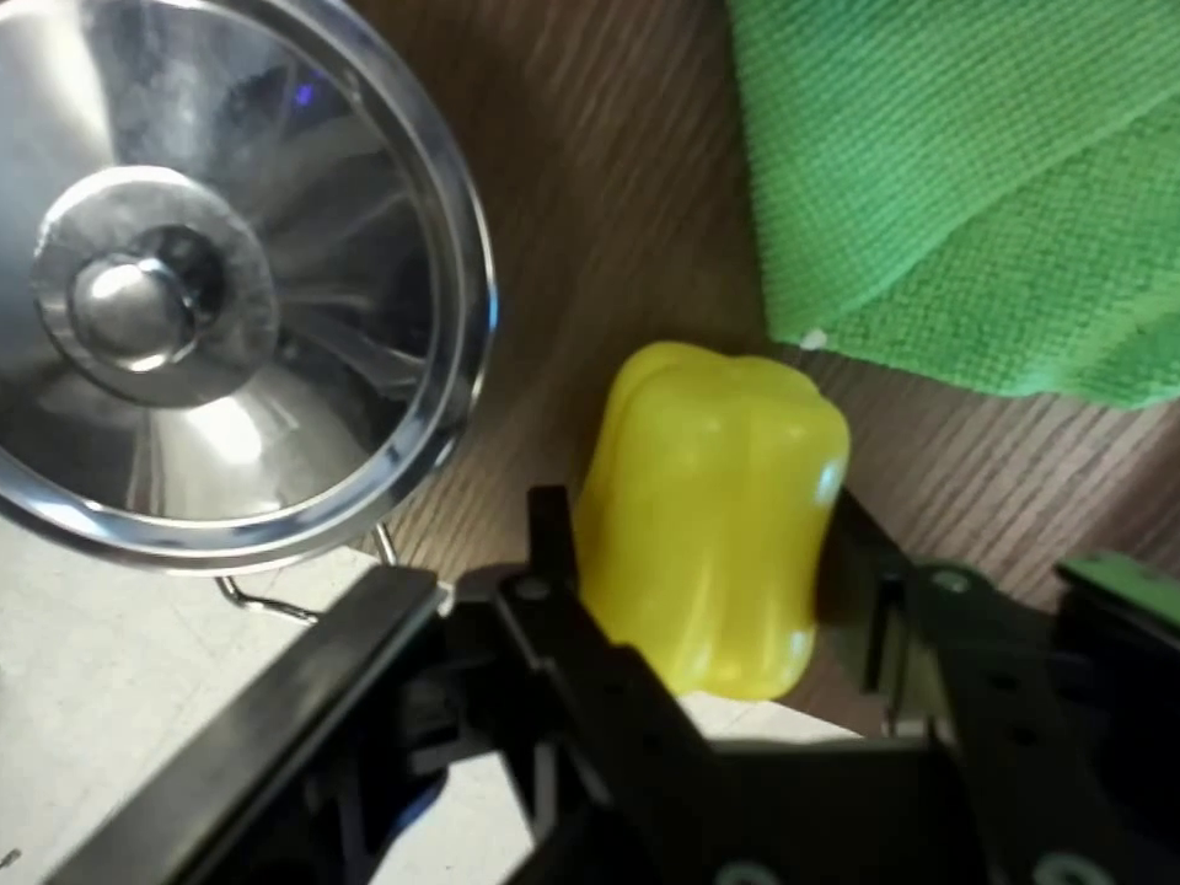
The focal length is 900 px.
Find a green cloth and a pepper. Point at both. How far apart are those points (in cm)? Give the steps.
Green cloth: at (987, 186), depth ≈ 13.7 cm
Pepper: at (711, 516), depth ≈ 14.3 cm
Difference across the image ≈ 6.5 cm
Depth difference = 14.3 - 13.7 = 0.6 cm
Distance = sqrt(difference across the image^2 + depth difference^2) = sqrt(6.5^2 + 0.6^2) = 6.5 cm
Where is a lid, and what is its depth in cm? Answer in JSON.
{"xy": [150, 122], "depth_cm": 11.9}
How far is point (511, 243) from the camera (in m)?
0.156
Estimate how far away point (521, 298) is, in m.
0.161
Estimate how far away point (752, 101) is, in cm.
13.2
